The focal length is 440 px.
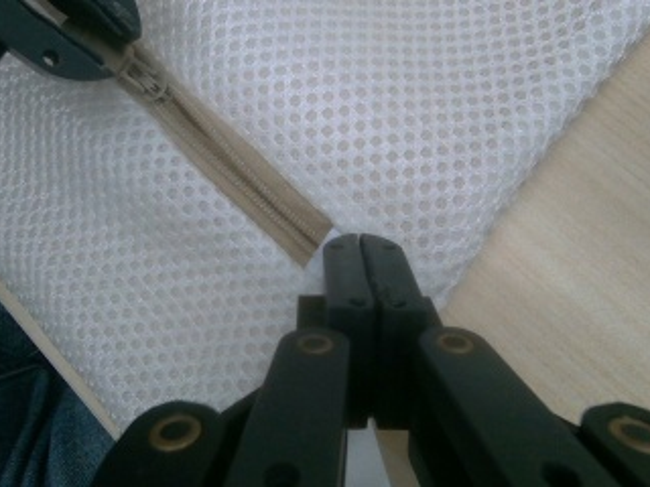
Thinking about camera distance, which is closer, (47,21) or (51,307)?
(47,21)

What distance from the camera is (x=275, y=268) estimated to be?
11.2cm

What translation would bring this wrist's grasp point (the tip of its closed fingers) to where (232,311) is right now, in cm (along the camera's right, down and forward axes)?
(-3.1, 0.9, 0.4)

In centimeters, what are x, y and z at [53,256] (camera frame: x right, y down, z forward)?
(-7.7, 0.4, 12.2)

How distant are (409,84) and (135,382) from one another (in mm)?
104

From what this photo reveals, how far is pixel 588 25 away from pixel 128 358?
0.478ft

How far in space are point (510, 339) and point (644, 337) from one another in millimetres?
31

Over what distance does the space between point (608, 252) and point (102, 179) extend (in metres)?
0.133

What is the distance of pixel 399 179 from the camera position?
4.45 inches

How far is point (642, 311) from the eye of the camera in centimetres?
10.6

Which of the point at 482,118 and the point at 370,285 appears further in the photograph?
the point at 482,118

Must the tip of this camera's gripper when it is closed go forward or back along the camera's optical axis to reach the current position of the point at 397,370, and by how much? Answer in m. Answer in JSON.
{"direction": "back", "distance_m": 0.038}

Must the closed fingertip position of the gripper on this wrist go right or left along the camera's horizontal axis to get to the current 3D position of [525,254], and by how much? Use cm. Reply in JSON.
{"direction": "right", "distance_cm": 4.3}

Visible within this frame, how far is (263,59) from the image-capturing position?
120 mm

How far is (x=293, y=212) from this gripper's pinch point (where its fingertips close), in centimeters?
2.3

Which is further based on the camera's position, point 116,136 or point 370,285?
point 116,136

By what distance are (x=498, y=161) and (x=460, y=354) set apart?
2.48 inches

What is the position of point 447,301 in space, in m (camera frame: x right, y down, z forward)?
(0.029, 0.014, 0.105)

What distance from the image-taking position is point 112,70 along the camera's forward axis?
0.326 feet

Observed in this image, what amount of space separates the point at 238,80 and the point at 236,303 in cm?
6.1

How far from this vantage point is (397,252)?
90mm

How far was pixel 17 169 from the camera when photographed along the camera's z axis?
12.7 cm

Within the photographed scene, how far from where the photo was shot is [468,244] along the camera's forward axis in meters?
0.110

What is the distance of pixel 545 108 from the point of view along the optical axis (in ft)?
0.359

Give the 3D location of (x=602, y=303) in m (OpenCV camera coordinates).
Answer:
(0.067, 0.014, 0.107)
